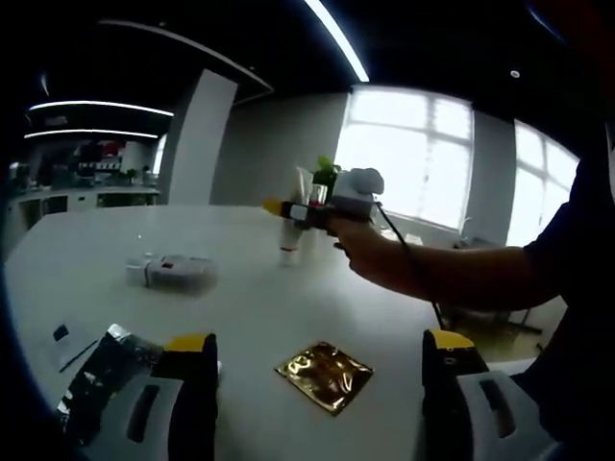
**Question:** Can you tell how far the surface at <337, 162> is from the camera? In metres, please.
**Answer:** Looks like 2.390 metres.

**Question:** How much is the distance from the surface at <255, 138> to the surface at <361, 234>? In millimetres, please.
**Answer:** That's roughly 3230 millimetres.

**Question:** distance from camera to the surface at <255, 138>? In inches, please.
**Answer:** I'd say 112.5 inches.

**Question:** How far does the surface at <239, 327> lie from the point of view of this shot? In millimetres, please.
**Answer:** It's 183 millimetres away.

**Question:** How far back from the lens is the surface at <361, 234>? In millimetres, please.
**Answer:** Looks like 280 millimetres.

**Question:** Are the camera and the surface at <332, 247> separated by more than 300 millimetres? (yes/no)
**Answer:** yes

